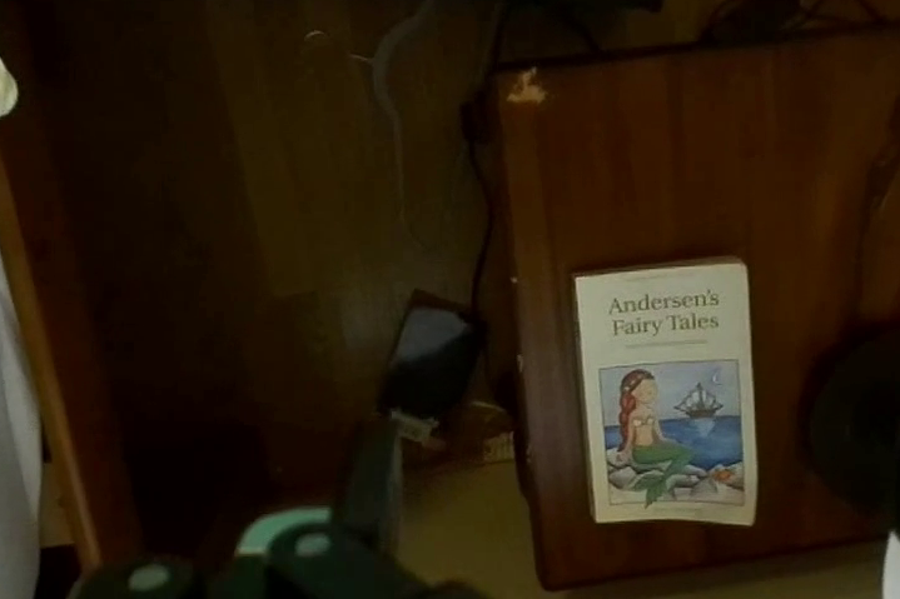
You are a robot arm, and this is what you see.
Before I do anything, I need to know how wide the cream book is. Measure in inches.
5.0 inches
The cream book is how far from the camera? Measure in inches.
27.0 inches
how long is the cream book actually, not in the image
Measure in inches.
7.9 inches
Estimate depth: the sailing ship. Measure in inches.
27.5 inches
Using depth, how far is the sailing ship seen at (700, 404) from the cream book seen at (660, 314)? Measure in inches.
3.0 inches
